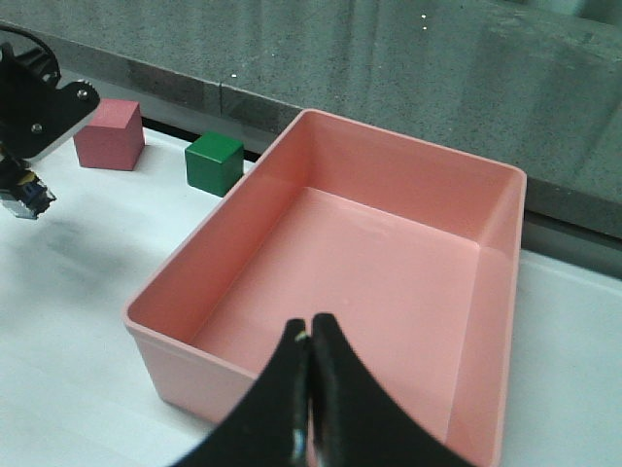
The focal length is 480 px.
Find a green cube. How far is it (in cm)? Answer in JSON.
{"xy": [215, 158], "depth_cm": 52.8}
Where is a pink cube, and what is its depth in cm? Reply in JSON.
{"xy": [111, 143], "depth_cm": 54.6}
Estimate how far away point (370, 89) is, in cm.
59.4
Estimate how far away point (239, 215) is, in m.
0.42
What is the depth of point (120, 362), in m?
0.39
